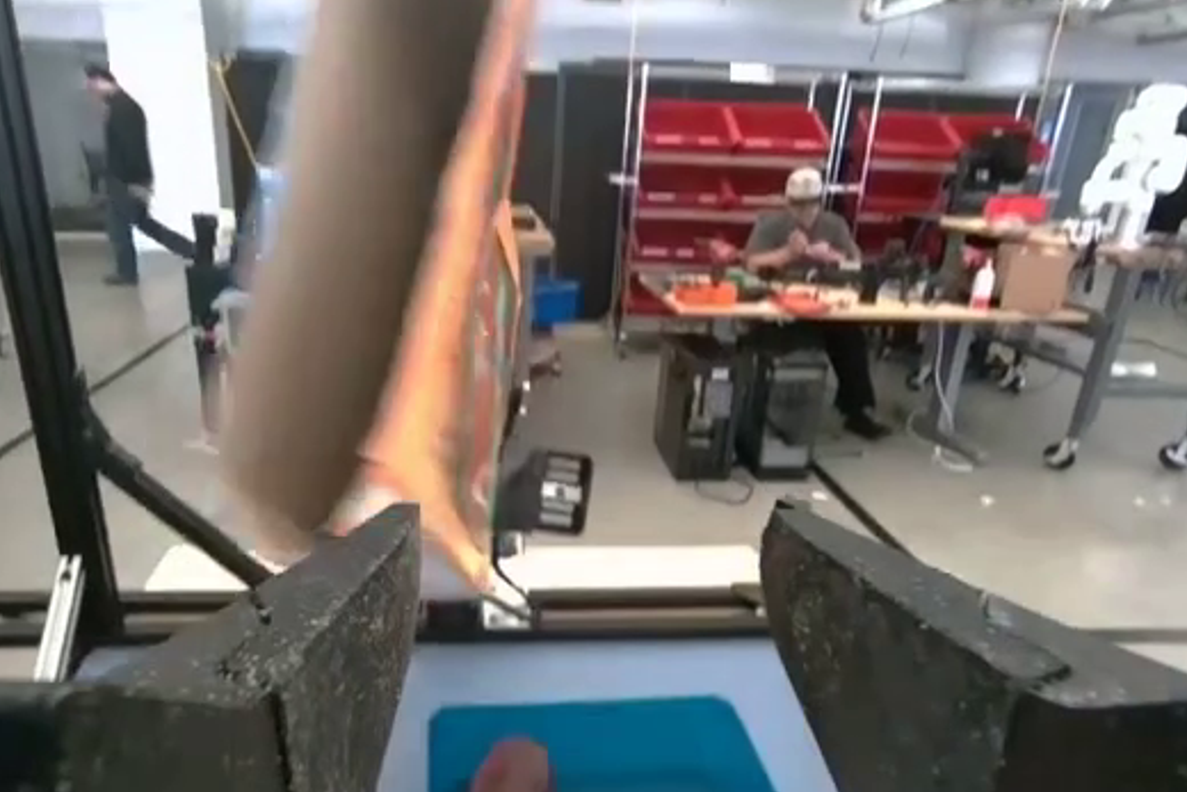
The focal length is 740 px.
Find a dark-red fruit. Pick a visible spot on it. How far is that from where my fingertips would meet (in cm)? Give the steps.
Where the fingertips would meet: at (586, 527), depth ≈ 10.9 cm
Dark-red fruit: at (512, 772), depth ≈ 54.6 cm
Forward = object depth − fingertip depth = 54.6 − 10.9 = 43.7 cm
Right of the fingertips ≈ -1.3 cm
Down from the fingertips ≈ 25.8 cm
Straight-line distance = √(forward² + right² + down²) = √(43.7² + (-1.3)² + 25.8²) = 50.8 cm
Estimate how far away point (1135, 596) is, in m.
2.304
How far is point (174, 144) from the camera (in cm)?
456.1
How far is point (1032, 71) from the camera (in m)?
4.493
